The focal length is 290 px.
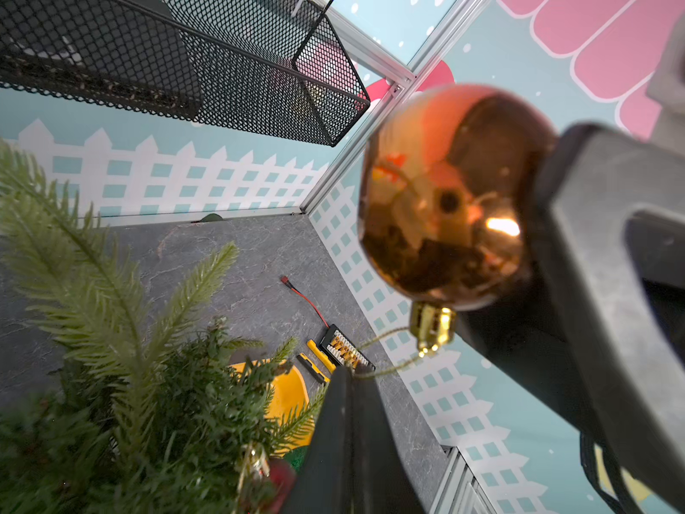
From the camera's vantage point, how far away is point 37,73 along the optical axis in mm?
164

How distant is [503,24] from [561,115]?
19.5 cm

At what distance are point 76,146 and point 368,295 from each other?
64.9 centimetres

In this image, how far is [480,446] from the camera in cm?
71.3

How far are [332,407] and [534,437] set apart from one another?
779 millimetres

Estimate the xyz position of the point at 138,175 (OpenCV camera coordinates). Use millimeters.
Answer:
(-322, -120, 457)

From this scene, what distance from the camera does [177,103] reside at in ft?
0.728

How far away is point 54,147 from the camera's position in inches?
14.35

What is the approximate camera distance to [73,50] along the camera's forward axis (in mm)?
165

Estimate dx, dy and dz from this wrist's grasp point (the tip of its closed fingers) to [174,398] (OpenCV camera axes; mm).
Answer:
(-81, 14, 42)

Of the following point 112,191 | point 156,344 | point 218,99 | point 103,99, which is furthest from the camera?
point 112,191

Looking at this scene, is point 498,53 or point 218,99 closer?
point 218,99

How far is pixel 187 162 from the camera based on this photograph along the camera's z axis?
0.488 m

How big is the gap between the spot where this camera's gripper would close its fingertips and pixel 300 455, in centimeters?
17.6

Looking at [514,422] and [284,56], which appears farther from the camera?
[514,422]

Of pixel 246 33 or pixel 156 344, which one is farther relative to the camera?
pixel 246 33

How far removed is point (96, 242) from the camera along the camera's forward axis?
11.7 cm

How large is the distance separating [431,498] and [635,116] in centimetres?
77.0

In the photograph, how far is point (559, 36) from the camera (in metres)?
0.476

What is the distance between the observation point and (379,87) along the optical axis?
24.00 inches

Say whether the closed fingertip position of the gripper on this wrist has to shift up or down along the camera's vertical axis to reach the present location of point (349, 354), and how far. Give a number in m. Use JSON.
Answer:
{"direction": "down", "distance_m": 0.159}

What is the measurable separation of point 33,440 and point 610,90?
71.0 centimetres

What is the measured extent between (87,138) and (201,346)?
38.7 centimetres

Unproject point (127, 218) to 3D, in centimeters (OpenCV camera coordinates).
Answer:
(-37.6, -6.4, 50.9)

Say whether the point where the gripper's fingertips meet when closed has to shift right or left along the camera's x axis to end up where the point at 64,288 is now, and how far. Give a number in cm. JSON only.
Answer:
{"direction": "left", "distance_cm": 10.6}

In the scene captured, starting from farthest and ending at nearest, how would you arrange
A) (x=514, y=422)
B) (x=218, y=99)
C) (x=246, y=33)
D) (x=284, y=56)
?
(x=514, y=422) → (x=284, y=56) → (x=246, y=33) → (x=218, y=99)

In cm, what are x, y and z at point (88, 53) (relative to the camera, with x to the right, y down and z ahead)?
(-14.9, -11.2, 16.8)
